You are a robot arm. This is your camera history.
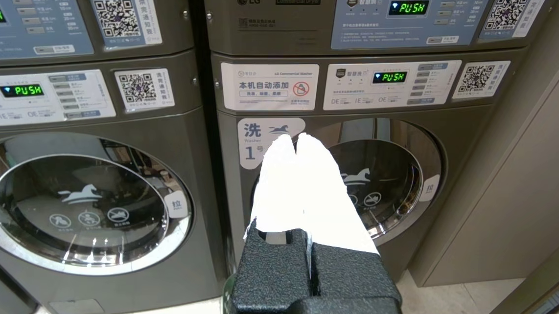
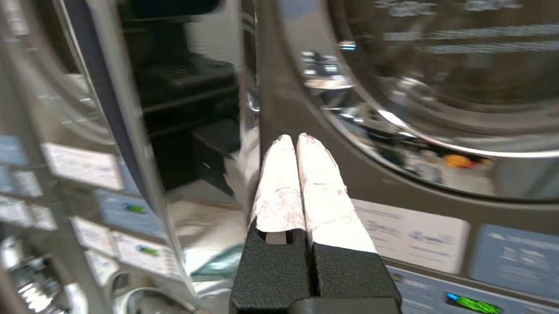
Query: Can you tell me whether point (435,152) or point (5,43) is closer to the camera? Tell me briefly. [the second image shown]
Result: I'd say point (435,152).
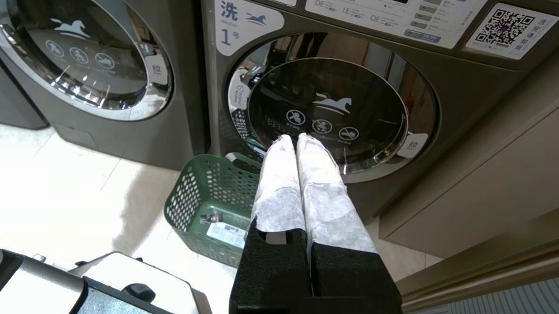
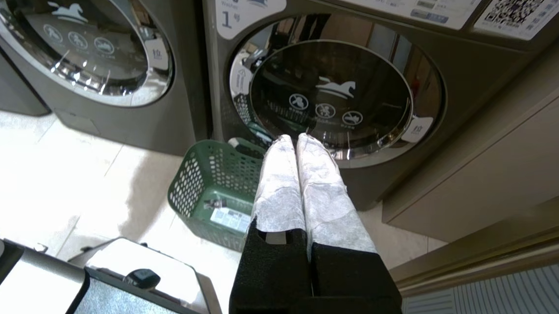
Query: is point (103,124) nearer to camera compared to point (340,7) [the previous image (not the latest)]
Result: no
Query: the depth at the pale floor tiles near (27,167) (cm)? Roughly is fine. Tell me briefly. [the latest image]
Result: Roughly 119 centimeters from the viewpoint.
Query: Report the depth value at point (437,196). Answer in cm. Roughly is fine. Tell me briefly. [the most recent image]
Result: That's 100 centimeters.
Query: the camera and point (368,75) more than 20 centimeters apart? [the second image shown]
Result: yes
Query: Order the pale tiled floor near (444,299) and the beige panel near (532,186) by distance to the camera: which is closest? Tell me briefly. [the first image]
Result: The beige panel is the nearer one.
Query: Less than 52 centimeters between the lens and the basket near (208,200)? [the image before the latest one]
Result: no
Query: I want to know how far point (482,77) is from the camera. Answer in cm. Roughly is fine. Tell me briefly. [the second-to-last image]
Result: It's 61 centimeters away.
